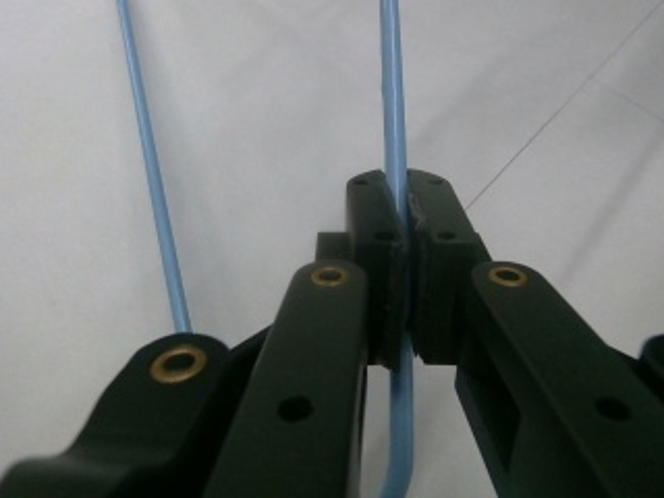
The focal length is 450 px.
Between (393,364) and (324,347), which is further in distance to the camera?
(393,364)

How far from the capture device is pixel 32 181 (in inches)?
6.69

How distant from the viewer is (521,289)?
0.241ft

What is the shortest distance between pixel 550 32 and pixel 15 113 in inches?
8.98

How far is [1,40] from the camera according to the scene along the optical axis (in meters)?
0.201

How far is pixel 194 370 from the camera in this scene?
2.49 inches

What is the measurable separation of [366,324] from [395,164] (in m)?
0.053

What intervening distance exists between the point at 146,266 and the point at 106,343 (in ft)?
0.088

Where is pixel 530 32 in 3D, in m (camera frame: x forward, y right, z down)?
(0.198, 0.090, -0.099)

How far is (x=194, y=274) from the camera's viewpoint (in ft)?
0.499

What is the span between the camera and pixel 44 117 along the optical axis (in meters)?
0.183

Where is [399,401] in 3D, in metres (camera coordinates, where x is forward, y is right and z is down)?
(0.097, 0.015, 0.033)

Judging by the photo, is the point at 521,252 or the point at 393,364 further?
the point at 521,252

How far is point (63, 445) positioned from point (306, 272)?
0.328 ft

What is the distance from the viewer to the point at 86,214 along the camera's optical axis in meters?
0.163

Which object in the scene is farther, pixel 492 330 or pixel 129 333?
pixel 129 333

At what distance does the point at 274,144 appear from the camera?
6.86 inches
